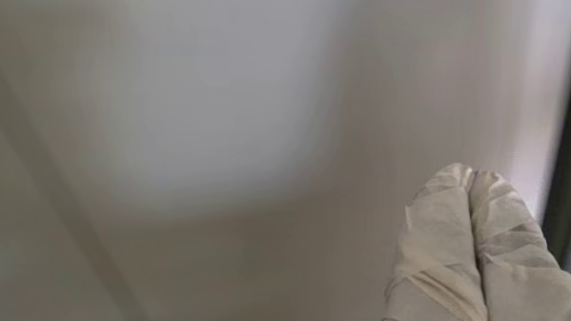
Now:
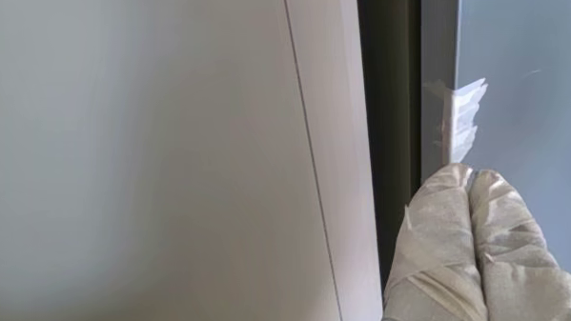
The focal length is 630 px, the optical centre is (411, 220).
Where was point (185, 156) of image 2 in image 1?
[421, 53]
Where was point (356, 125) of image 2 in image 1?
[560, 66]
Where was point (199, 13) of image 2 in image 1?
out of view
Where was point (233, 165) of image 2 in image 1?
[453, 72]
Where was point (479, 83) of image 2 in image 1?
out of view
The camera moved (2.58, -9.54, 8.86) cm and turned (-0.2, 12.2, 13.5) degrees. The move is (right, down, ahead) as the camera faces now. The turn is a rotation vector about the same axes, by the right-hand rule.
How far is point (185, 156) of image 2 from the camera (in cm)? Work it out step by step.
Same point in image 1: (421, 53)
Lens distortion: small
Corrected for the turn = (421, 53) rotated by (0.2, -12.2, -13.5) degrees = (245, 65)
Disparity in y = 65 − 156 = -91 px
Pixels from centre = 65 − 220 = -155 px
Depth = (focal length × move down − pixels from centre × move ahead) / disparity = (630 × (-9.54) − (-155) × 8.86) / (-91) = (-6010.2 − (-1373.3)) / (-91) = -4636.9 / (-91) = 51.0 cm
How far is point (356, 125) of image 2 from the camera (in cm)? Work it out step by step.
Same point in image 1: (560, 66)
Lens distortion: small
Corrected for the turn = (560, 66) rotated by (0.2, -12.2, -13.5) degrees = (385, 53)
Disparity in y = 53 − 125 = -72 px
Pixels from centre = 53 − 220 = -167 px
Depth = (focal length × move down − pixels from centre × move ahead) / disparity = (630 × (-9.54) − (-167) × 8.86) / (-72) = (-6010.2 − (-1479.62)) / (-72) = -4530.58 / (-72) = 62.9 cm
